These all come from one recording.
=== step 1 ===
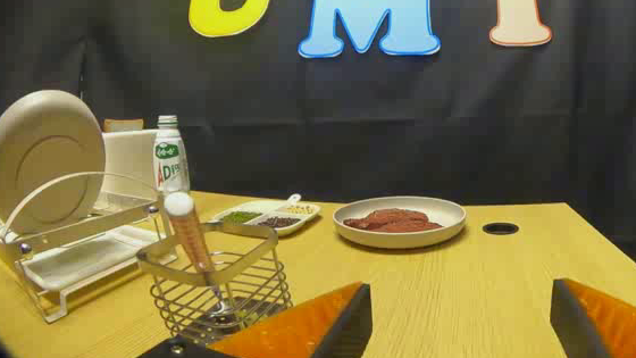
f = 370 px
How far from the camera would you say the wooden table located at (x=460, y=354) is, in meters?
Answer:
0.219 m
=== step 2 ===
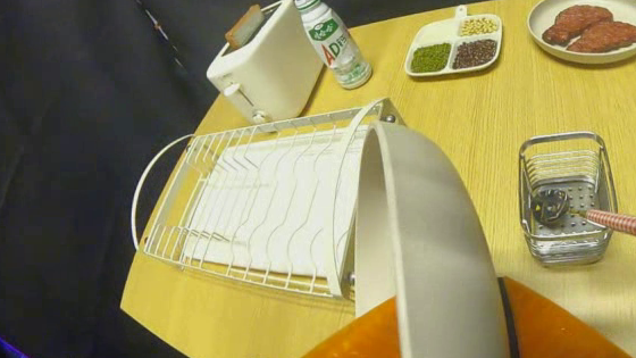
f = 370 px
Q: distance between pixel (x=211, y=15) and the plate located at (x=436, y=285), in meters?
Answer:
1.071 m
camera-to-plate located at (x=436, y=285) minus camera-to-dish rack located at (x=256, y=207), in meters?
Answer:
-0.468 m
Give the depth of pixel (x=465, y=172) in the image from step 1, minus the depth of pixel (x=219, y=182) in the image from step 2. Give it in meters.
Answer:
0.167 m
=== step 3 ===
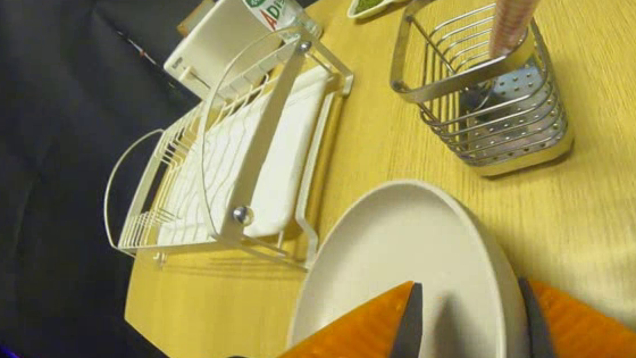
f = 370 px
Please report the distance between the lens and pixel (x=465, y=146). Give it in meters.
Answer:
0.195 m
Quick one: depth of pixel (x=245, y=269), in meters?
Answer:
0.363 m
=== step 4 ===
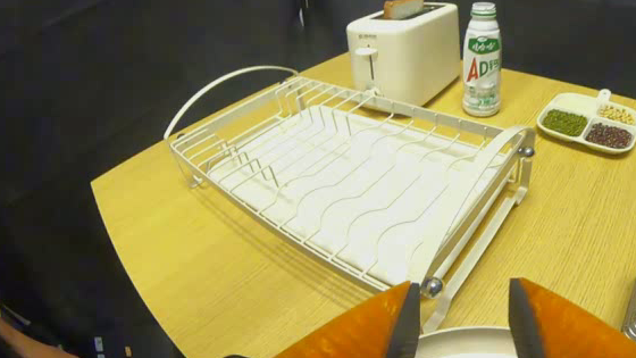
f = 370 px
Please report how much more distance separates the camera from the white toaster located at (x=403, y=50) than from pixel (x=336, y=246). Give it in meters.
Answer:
0.117 m
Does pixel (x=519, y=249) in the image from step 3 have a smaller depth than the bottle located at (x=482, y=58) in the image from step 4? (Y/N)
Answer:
Y
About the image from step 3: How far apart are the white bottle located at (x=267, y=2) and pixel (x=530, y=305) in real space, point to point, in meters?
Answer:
0.546 m
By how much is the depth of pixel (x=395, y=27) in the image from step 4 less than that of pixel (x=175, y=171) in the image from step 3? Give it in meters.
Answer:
0.211 m
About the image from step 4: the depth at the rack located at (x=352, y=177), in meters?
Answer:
0.456 m
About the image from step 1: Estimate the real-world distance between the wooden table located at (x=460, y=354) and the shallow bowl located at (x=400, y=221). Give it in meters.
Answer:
0.327 m
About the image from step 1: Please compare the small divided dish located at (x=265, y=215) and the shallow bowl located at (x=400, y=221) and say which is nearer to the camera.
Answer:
the shallow bowl
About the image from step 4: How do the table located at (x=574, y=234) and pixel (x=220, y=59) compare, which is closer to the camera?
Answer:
the table located at (x=574, y=234)
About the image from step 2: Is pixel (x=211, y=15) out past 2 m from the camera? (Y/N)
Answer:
N
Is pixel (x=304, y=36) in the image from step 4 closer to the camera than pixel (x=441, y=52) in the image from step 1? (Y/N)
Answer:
N
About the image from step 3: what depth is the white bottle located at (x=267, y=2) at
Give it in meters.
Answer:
0.501 m
